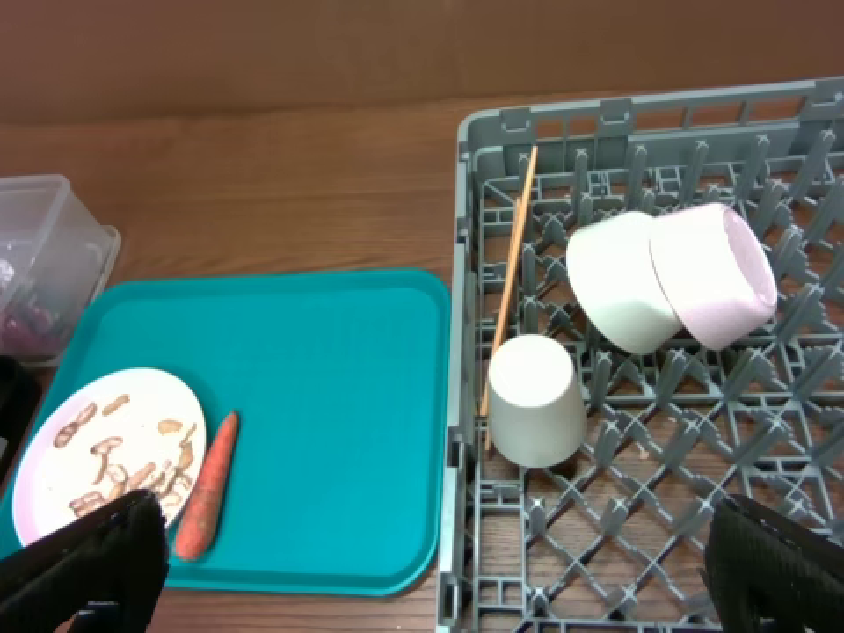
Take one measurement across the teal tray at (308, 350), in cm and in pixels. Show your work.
Physical size ≈ 30.7 cm
Edges: (235, 589), (245, 278)
Apparent size = √((245 − 235)² + (589 − 278)²) = 311 px
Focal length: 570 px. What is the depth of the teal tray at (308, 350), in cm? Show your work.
Distance = focal length × physical size / apparent size = 570 × 30.7 / 311 = 56.3 cm
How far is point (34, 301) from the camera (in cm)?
57.0
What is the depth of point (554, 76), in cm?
68.9
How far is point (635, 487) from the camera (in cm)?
44.1
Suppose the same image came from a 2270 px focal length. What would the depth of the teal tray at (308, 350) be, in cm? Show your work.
Distance = focal length × physical size / apparent size = 2270 × 30.7 / 311 = 224.1 cm
